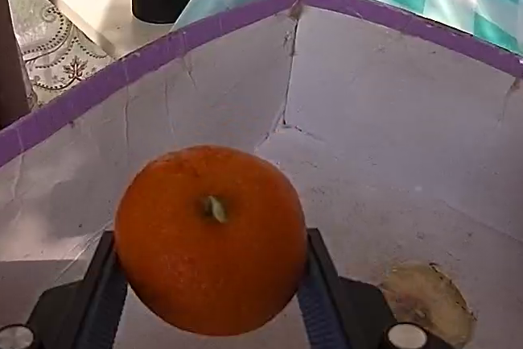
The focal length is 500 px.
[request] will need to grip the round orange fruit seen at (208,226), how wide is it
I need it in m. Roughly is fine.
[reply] Approximately 0.04 meters
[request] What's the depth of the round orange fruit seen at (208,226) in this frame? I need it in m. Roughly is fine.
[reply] Approximately 0.10 meters
